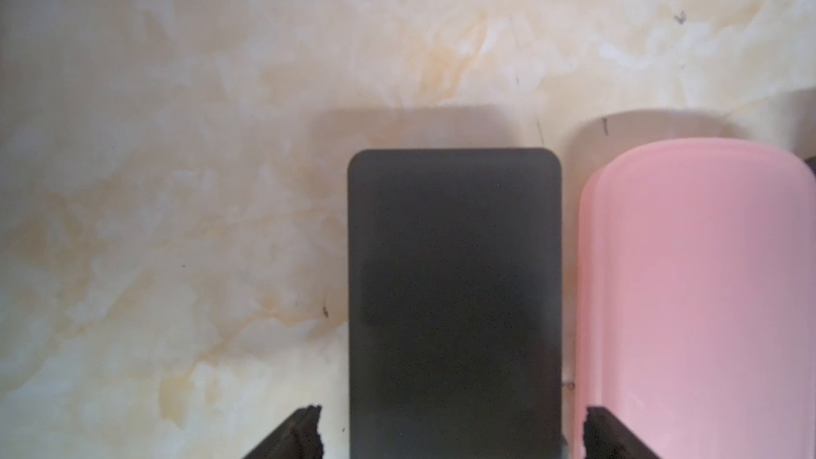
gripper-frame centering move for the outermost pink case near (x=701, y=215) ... Right 3.3 in, then up 1.9 in.
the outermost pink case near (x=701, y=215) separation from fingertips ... 4.0 in.
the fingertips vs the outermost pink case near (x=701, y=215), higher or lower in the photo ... Lower.
